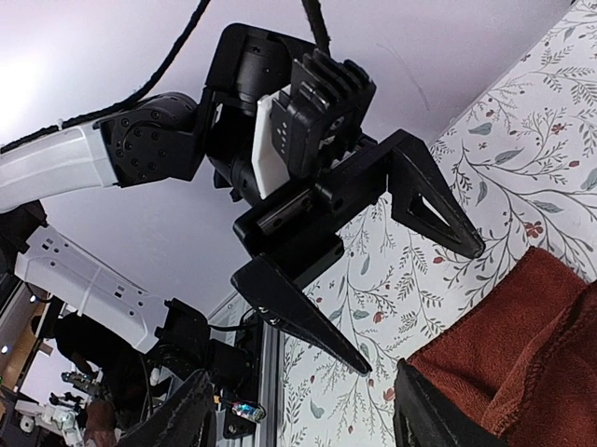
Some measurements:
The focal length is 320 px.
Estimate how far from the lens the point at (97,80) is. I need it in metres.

approx. 0.374 m

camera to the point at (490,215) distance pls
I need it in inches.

approx. 9.7 in

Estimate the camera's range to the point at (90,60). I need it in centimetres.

approx. 35.4 cm

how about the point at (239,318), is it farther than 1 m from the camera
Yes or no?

no

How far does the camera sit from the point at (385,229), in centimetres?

approx. 35.9 cm

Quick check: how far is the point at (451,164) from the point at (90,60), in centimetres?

approx. 50.6 cm

